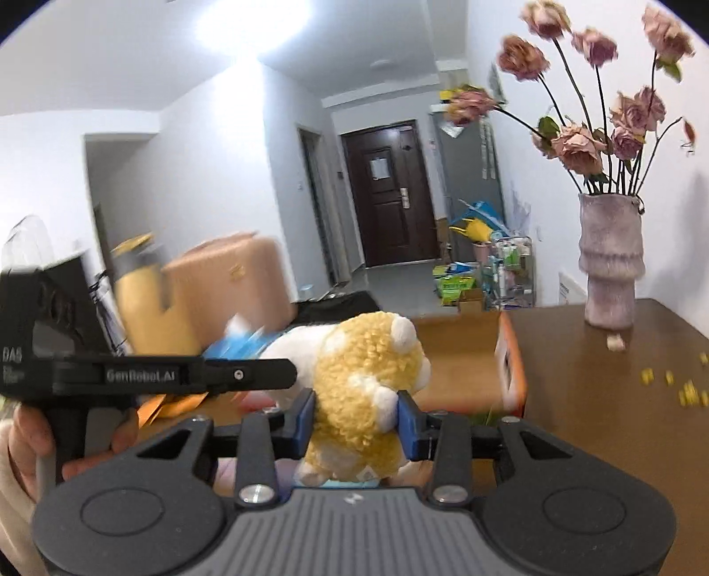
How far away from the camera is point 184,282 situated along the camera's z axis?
67.6 centimetres

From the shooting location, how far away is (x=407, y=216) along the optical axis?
15.109ft

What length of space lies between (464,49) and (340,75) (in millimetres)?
1573

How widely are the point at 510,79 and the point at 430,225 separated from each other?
3212mm

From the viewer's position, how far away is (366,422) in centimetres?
12.6

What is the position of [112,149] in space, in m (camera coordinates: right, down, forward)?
(-3.051, -2.138, 2.863)

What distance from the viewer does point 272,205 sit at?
2.762m

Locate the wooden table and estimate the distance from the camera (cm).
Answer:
[598,390], 33.8 cm

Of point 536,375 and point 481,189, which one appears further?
point 481,189

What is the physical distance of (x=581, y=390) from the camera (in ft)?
1.150

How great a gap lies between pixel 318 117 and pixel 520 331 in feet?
14.164

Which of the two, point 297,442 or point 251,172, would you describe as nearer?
point 297,442

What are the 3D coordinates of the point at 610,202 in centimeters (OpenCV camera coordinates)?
(40.8, -18.9, 38.7)

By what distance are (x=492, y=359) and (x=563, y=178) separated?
111.0 cm

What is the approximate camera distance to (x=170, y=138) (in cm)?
273.5

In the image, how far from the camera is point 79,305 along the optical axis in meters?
0.491

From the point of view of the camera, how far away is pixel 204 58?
201.2cm

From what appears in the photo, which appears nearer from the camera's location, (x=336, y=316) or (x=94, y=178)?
(x=336, y=316)
